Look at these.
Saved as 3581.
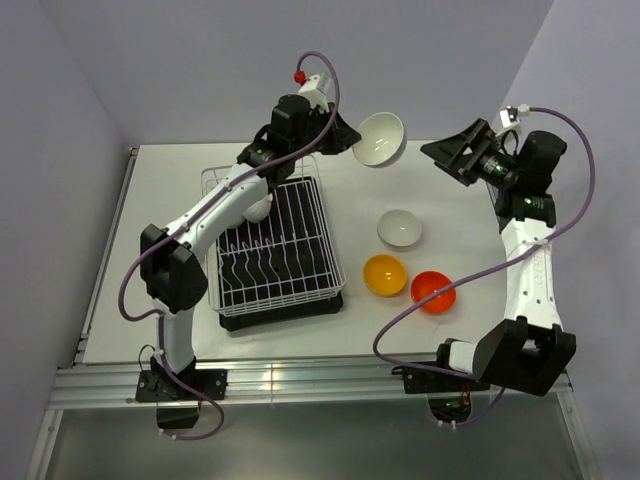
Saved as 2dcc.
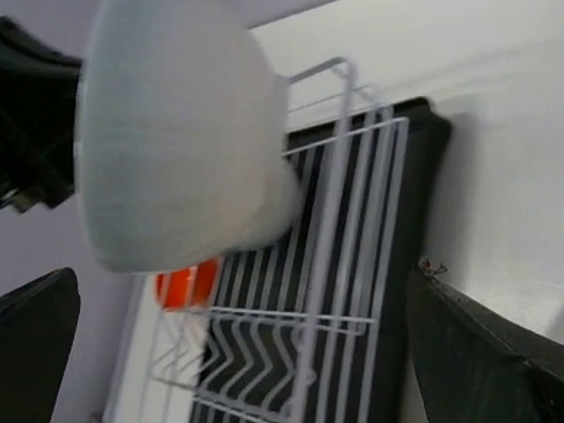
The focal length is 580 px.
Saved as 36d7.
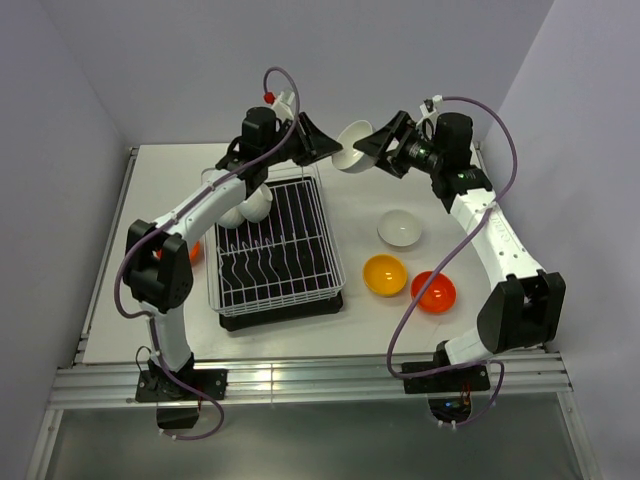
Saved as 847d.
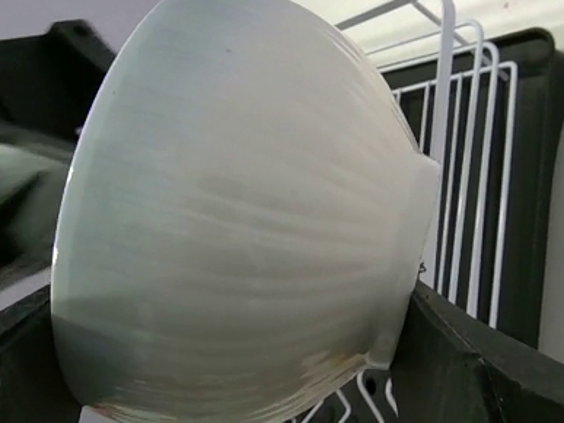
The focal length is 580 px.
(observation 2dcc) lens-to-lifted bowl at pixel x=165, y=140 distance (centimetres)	19.5
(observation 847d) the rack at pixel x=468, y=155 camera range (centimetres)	40.5
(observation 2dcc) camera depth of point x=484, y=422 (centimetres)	9.7
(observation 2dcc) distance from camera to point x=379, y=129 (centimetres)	56.8
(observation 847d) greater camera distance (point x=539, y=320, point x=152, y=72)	point x=539, y=320
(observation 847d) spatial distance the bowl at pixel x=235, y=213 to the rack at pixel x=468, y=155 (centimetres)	33.5
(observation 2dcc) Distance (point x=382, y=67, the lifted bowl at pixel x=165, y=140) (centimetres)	52.3
